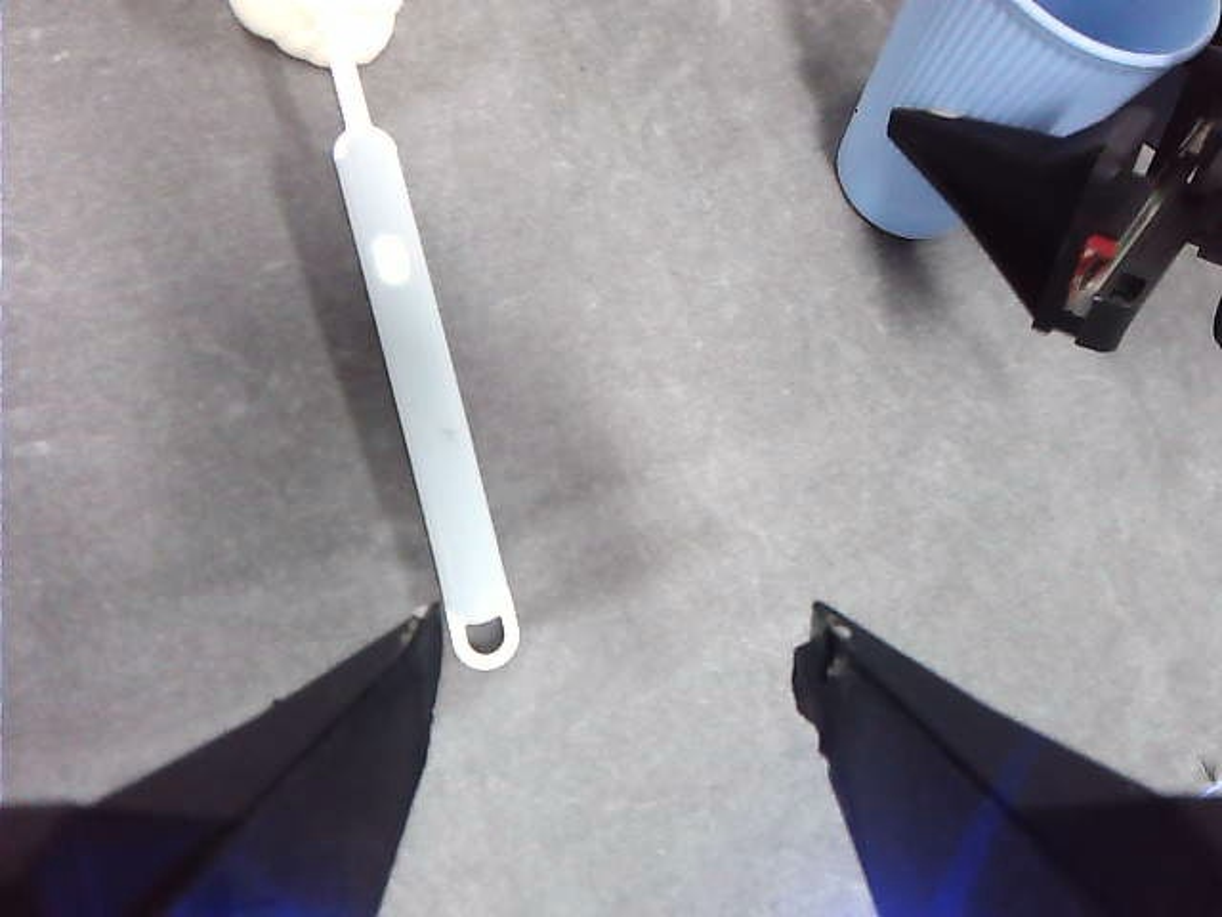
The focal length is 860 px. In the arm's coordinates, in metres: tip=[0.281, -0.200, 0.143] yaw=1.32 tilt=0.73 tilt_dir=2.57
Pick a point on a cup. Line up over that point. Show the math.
Cup: at (955, 98)
Where the gripper would land: (504, 695)
Gap right in the image ≈ 0.121 m
Gap up in the image ≈ 0.172 m
Image right, in the arm's axes = (cos(yaw), sin(yaw)) = (cos(1.32), sin(1.32)) = (0.248, 0.969)
Image up, in the arm's axes = (-sin(yaw), cos(yaw)) = (-0.969, 0.248)
Move = gap right × image right + gap up × image up = 0.121 × (0.248, 0.969) + 0.172 × (-0.969, 0.248) = (-0.137, 0.160) m
Target = tip + move = (0.281, -0.200) + (-0.137, 0.160) = (0.144, -0.040) m
Distance to move = √((-0.137)² + 0.160²) = 0.211 m
Lined up before moving (within 0.02 m)? 0.211 ≥ 0.02, so no
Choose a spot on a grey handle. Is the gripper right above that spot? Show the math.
Grey handle: at (422, 411)
Where the gripper would land: (504, 695)
Gap right in the image ≈ -0.029 m
Gap up in the image ≈ 0.078 m
Image right, in the arm's axes = (cos(yaw), sin(yaw)) = (cos(1.32), sin(1.32)) = (0.248, 0.969)
Image up, in the arm's axes = (-sin(yaw), cos(yaw)) = (-0.969, 0.248)
Move = gap right × image right + gap up × image up = -0.029 × (0.248, 0.969) + 0.078 × (-0.969, 0.248) = (-0.083, -0.009) m
Target = tip + move = (0.281, -0.200) + (-0.083, -0.009) = (0.198, -0.209) m
Distance to move = √((-0.083)² + (-0.009)²) = 0.083 m
Lined up (within 0.02 m)? 0.083 ≥ 0.02, so no
